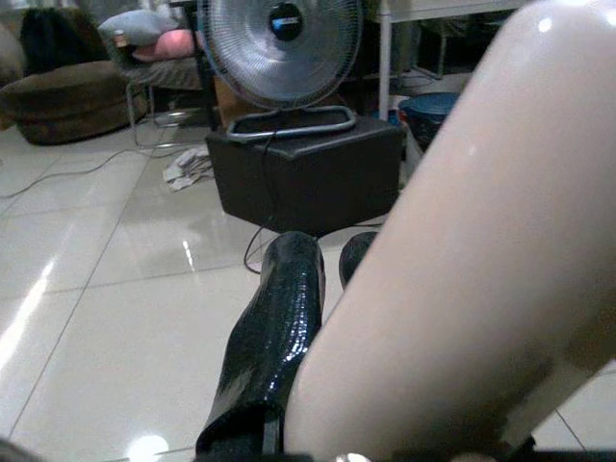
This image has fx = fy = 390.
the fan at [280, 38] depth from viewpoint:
977 mm
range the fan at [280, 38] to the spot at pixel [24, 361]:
981 mm
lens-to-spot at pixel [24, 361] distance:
890 mm
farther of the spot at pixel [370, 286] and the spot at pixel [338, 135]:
the spot at pixel [338, 135]
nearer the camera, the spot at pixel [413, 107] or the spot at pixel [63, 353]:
the spot at pixel [63, 353]
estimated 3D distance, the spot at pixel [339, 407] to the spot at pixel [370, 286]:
23 mm
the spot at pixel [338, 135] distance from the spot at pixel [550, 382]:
1034 mm
